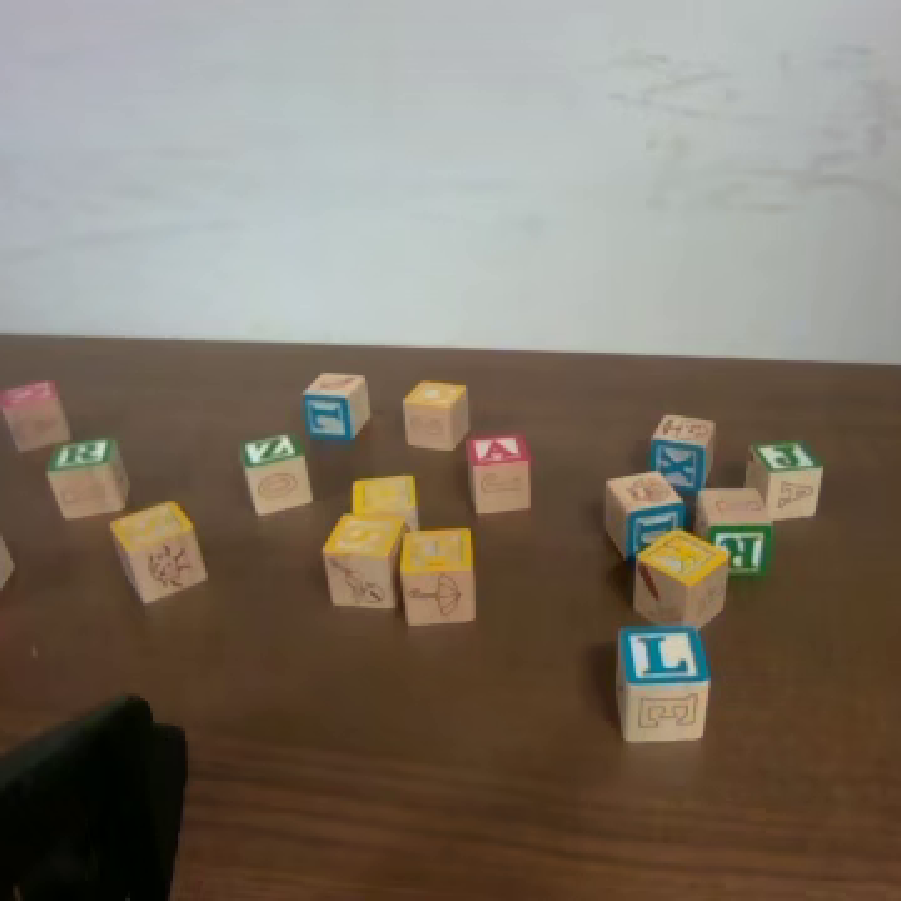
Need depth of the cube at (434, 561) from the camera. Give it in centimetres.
35 centimetres

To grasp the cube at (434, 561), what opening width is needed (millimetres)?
30 millimetres

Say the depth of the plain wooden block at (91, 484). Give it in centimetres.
43 centimetres

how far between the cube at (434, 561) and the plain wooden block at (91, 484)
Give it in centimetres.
21 centimetres

